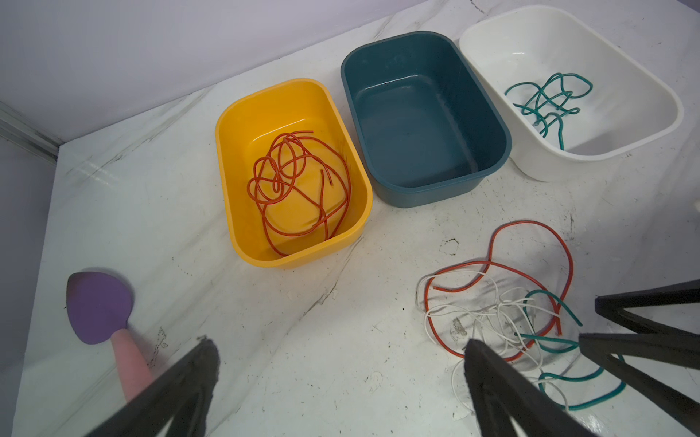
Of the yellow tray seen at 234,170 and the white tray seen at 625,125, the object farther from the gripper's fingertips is the white tray.
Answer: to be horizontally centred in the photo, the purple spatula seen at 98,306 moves right.
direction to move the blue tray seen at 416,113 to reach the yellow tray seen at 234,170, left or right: left
